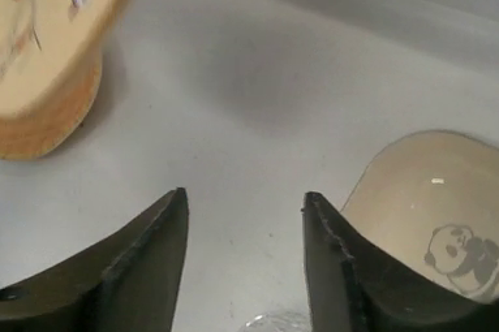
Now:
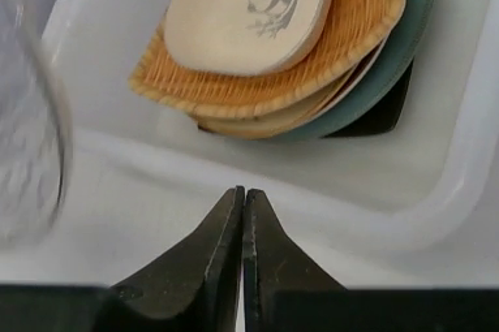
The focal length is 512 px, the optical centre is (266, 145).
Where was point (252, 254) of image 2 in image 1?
on the gripper
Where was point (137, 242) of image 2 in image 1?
[204, 30]
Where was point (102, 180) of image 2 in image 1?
out of view
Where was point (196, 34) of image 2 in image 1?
out of view
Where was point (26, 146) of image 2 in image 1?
out of view
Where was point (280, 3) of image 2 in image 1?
out of view
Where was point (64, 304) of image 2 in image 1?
on the gripper
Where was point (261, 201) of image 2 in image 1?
on the gripper
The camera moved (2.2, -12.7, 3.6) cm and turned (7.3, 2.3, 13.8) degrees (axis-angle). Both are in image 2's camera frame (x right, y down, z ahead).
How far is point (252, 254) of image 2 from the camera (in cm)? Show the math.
In image 1: it moves with the camera, so can't triangulate
Depth: about 9.6 cm
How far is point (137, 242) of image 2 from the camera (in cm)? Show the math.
In image 1: (204, 30)
Lens distortion: small
Corrected for the turn = (204, 30) rotated by (-7.3, -2.3, -13.8) degrees = (167, 116)
Parallax in y = 116 - 242 = -126 px
Pixels from centre = 116 - 145 = -29 px
Depth = (focal length * move down - pixels from centre * move ahead) / parallax = (512 * (-12.7) - (-29) * 3.6) / (-126) = (-6502.4 - (-104.4)) / (-126) = -6398 / (-126) = 50.8 cm
